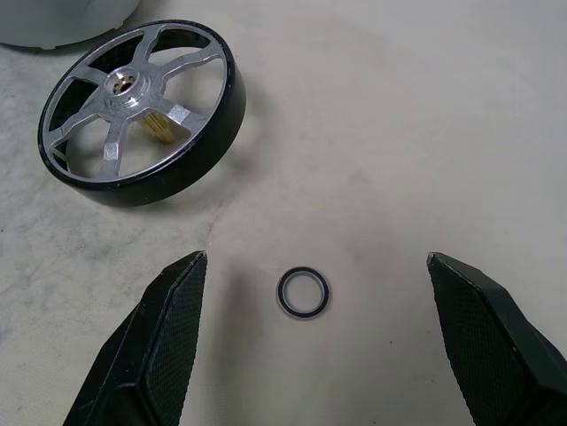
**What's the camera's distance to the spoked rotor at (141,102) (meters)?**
Roughly 0.123 m.

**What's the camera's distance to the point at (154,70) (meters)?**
Roughly 0.129 m.

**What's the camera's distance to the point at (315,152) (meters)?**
Roughly 0.149 m.

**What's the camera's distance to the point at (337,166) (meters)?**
Roughly 0.146 m.

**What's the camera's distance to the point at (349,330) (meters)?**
Roughly 0.118 m.

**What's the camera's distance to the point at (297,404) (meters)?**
Roughly 0.109 m.

